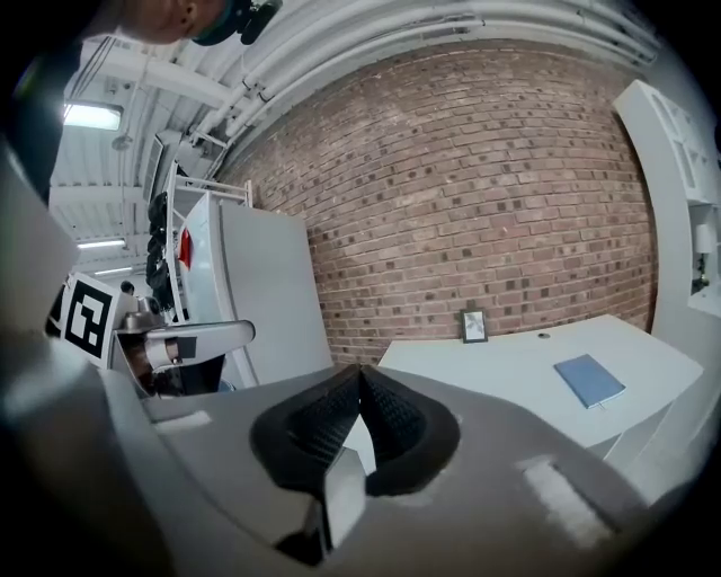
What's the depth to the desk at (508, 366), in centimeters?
43 cm.

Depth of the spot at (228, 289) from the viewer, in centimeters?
49 cm.

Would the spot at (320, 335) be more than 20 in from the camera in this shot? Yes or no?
Yes.

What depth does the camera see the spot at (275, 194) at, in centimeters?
107 cm.

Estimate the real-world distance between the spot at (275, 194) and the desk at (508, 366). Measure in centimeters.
156 cm.

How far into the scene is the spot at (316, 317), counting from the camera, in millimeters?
915 mm.

